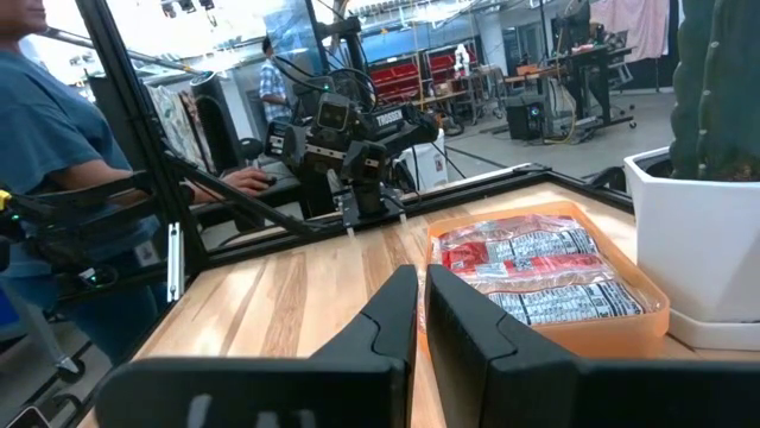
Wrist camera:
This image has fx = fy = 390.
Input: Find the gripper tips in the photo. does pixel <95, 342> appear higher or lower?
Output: lower
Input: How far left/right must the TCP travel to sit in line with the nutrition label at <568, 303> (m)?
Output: 0.133 right
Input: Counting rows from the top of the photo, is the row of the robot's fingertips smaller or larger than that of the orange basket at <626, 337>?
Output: smaller
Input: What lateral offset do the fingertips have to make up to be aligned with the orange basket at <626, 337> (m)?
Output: 0.164 right
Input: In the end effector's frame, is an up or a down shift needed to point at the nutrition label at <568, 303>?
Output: down
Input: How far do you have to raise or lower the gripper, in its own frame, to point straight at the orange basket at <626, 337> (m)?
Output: 0.122 down
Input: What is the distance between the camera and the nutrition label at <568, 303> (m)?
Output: 0.298
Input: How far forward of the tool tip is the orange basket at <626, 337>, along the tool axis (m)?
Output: 0.131
